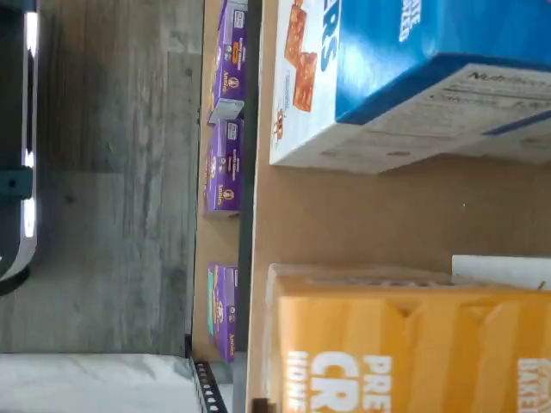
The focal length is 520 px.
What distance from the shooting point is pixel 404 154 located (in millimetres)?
263

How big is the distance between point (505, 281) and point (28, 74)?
2.130 ft

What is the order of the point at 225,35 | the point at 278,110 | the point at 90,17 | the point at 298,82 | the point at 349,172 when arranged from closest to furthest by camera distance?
the point at 298,82, the point at 278,110, the point at 349,172, the point at 225,35, the point at 90,17

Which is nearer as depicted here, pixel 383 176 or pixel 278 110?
pixel 278 110

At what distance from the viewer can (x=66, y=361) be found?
3.037ft

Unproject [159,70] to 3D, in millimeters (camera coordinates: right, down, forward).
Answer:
(-243, -286, 1031)

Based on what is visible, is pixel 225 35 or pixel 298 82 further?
pixel 225 35

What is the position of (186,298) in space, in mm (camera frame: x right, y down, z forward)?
(-190, 162, 1022)

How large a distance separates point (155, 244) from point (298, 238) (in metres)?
0.729

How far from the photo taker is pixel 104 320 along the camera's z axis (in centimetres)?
98.6

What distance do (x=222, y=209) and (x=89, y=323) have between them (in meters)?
0.402

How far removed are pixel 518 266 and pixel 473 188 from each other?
0.088 meters

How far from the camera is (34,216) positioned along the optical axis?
2.325ft

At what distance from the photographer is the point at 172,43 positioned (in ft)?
3.411

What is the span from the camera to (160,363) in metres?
0.954

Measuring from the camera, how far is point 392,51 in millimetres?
154

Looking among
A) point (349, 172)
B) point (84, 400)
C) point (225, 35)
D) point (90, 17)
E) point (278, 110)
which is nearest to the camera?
point (278, 110)

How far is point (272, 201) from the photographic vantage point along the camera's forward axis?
0.331 metres

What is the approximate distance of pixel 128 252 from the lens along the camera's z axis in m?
1.002

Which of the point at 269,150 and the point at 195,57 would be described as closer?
the point at 269,150

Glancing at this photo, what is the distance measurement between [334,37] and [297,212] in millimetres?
143

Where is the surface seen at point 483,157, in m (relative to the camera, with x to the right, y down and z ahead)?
(0.137, -0.040, 0.356)

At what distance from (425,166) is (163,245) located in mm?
748
